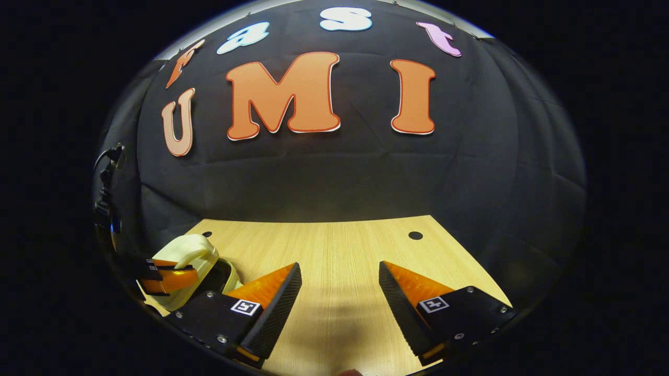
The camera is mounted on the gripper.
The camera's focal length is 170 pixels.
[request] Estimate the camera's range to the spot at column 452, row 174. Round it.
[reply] About 51 cm.
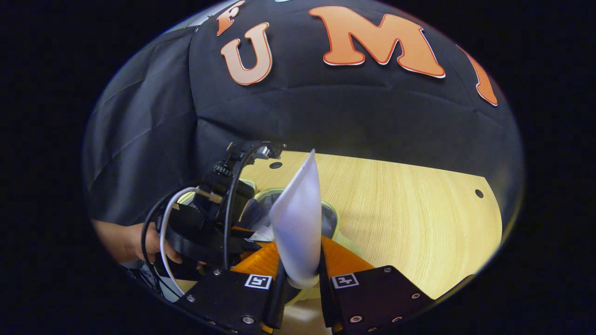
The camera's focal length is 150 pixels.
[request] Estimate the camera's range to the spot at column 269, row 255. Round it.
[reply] About 10 cm.
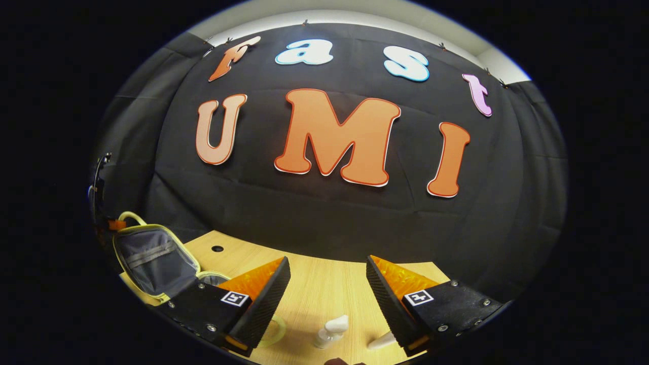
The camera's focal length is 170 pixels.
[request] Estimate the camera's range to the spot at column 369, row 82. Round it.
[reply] About 40 cm.
